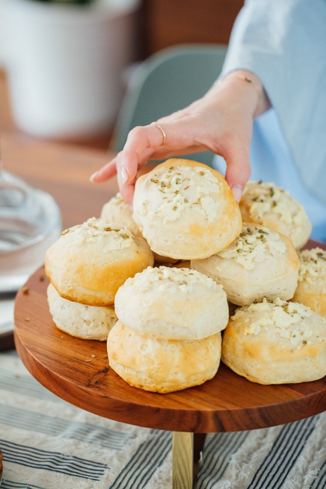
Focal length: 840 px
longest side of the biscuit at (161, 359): 7.1 cm
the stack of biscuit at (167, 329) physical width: 7.3 cm
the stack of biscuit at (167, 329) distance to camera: 52.1 cm
